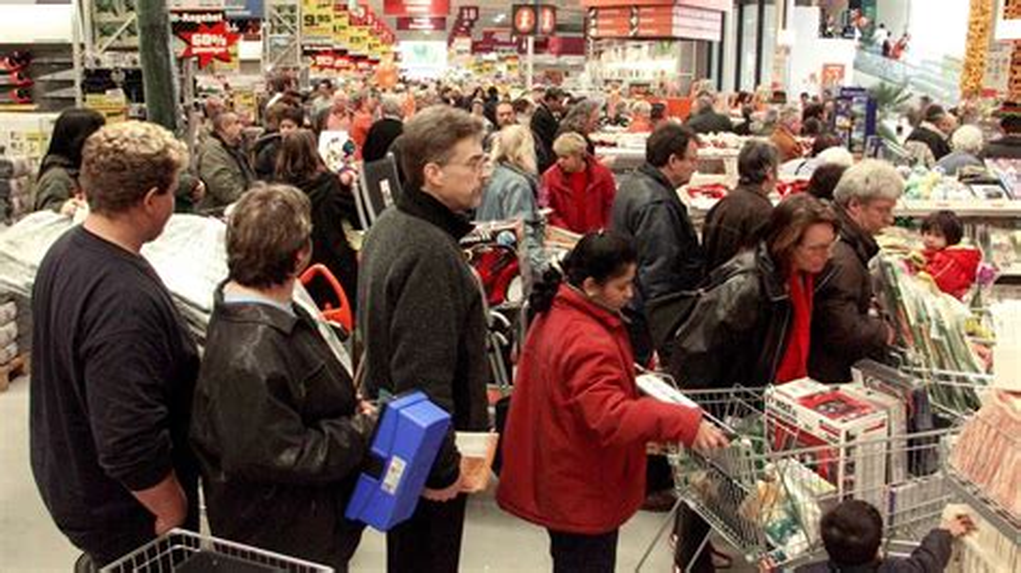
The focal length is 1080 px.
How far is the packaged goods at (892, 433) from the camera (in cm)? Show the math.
Endpoints: (853, 382), (904, 480)
Physical span ≈ 33.1 cm
Span in the image = sqrt((904 - 853)^2 + (480 - 382)^2) = 110 px
Distance from the camera = focal length * physical span / span in the image = 1080 * 33.1 / 110 = 325.0 cm
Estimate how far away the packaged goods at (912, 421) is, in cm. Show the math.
Endpoints: (868, 359), (935, 472)
Physical span ≈ 40.3 cm
Span in the image = sqrt((935 - 868)^2 + (472 - 359)^2) = 131 px
Distance from the camera = focal length * physical span / span in the image = 1080 * 40.3 / 131 = 332.2 cm
